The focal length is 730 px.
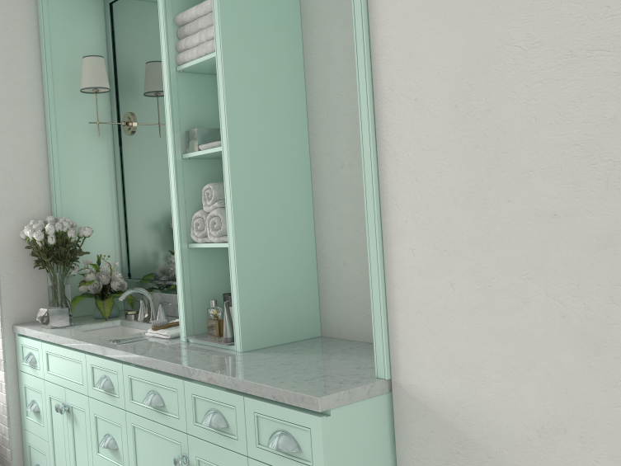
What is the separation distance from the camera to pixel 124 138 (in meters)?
4.64

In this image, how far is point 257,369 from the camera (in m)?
2.68

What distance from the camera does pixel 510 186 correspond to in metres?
2.02

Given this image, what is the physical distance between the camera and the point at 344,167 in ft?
10.2

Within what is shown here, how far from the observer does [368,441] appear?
2.35 metres

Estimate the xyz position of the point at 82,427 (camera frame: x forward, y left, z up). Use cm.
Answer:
(365, 115, -98)

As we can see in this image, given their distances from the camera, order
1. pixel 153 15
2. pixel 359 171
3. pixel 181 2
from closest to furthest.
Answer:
pixel 359 171, pixel 181 2, pixel 153 15

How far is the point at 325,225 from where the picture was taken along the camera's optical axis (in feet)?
10.6

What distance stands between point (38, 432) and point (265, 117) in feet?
7.77

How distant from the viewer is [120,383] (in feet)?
10.7

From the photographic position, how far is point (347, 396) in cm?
229

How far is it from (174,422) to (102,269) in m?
1.75

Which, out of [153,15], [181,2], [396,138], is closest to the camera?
[396,138]

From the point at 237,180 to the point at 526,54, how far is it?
1.40 meters

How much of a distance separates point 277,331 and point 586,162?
1.65 metres

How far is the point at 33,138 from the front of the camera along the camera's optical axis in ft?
14.6

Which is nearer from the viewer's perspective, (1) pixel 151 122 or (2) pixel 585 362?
(2) pixel 585 362

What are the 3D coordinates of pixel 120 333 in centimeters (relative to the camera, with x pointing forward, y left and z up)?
(432, 113, -60)

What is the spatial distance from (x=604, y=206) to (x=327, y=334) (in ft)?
5.46

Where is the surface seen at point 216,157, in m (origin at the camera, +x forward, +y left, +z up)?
(3.46, 0.45, 0.36)

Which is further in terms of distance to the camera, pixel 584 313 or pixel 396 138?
pixel 396 138

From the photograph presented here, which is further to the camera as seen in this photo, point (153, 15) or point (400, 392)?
point (153, 15)

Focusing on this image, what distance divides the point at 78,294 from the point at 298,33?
2311mm
